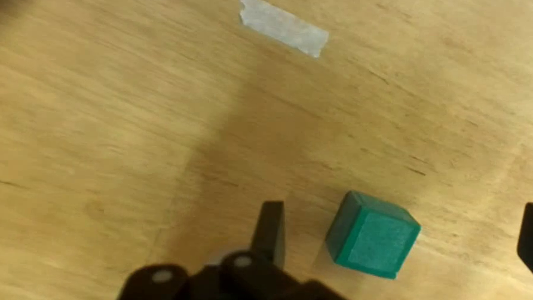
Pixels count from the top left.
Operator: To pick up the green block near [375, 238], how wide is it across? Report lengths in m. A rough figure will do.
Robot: About 0.04 m
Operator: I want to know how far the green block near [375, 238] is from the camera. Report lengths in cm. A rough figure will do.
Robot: About 22 cm
